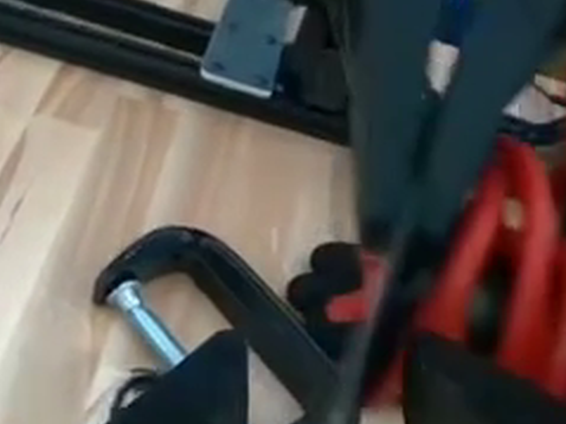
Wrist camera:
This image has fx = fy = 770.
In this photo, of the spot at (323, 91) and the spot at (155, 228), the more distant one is the spot at (323, 91).
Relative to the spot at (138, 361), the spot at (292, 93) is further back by 16.1 cm.
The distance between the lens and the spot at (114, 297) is 38.2 cm.
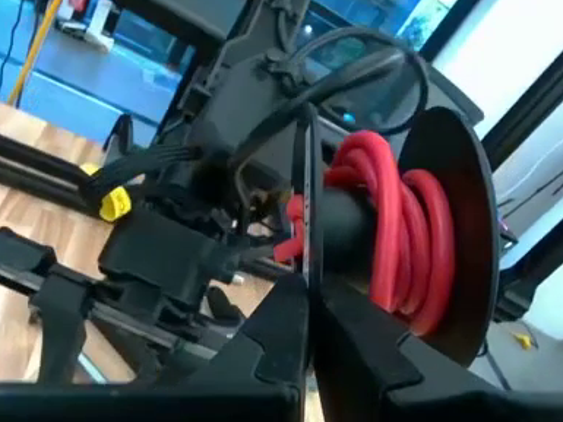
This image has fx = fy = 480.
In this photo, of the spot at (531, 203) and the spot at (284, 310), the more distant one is the spot at (531, 203).
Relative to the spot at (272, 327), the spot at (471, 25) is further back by 327.8 cm.
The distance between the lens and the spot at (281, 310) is 8.2 cm.
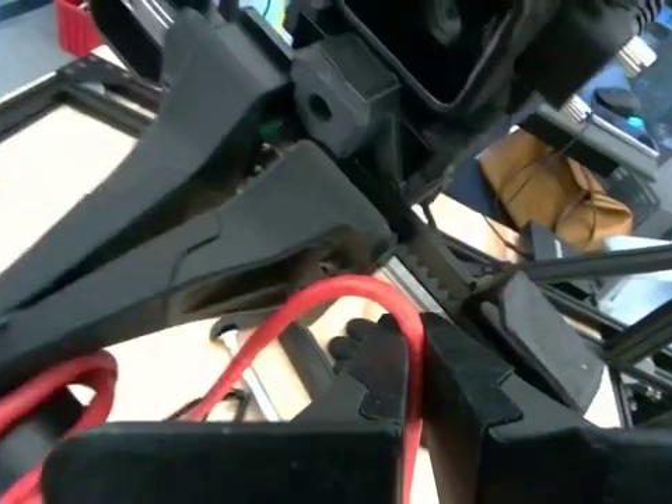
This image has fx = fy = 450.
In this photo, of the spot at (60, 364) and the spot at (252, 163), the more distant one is the spot at (252, 163).
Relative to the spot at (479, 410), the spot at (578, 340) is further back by 4.0 cm.
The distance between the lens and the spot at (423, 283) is 12.0 cm.
